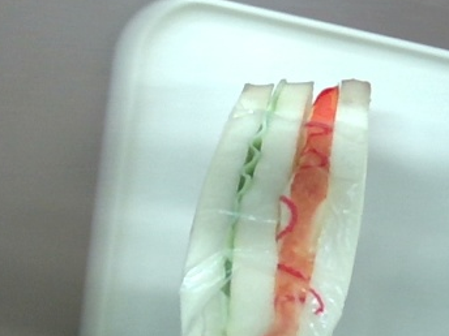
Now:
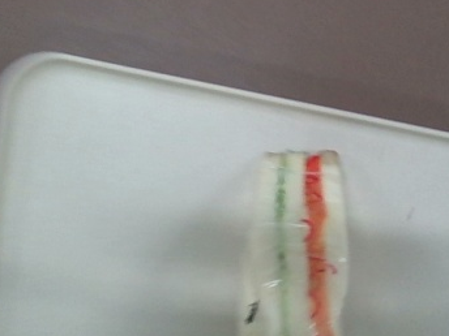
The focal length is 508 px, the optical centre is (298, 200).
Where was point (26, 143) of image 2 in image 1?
[161, 112]
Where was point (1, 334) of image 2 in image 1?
[130, 333]
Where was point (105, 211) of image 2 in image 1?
hidden
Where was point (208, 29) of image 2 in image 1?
out of view
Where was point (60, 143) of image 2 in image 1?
[201, 112]
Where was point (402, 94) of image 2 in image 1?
out of view
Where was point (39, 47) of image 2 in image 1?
out of view
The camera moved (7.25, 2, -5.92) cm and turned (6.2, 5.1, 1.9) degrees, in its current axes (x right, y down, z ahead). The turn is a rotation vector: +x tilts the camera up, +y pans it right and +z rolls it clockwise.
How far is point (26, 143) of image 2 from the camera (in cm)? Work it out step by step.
Match in image 1: (161, 112)
Lens distortion: small
Without the rotation = (161, 112) rotated by (-6.2, -5.1, -1.9) degrees = (111, 172)
Disparity in x = 111 - 26 = 85 px
Pixels from centre = 111 - 298 = -187 px
Depth = (focal length * move right - pixels from centre * move ahead) / disparity = (508 * 7.25 - (-187) * (-5.92)) / 85 = (3683 - 1107.04) / 85 = 2575.96 / 85 = 30.3 cm
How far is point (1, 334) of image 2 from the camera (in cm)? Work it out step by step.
Match in image 1: (130, 333)
Lens distortion: small
Without the rotation = (130, 333) rotated by (-6.2, -5.1, -1.9) degrees = (77, 406)
Disparity in x = 77 - 1 = 76 px
Pixels from centre = 77 - 298 = -221 px
Depth = (focal length * move right - pixels from centre * move ahead) / disparity = (508 * 7.25 - (-221) * (-5.92)) / 76 = (3683 - 1308.32) / 76 = 2374.68 / 76 = 31.2 cm
